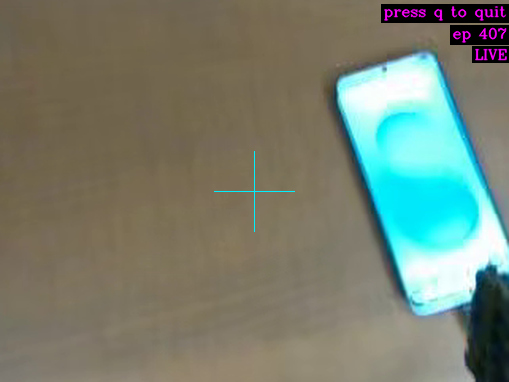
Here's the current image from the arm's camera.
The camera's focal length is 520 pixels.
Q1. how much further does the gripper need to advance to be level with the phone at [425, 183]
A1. 0.219 metres.

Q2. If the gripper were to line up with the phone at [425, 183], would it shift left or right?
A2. Right.

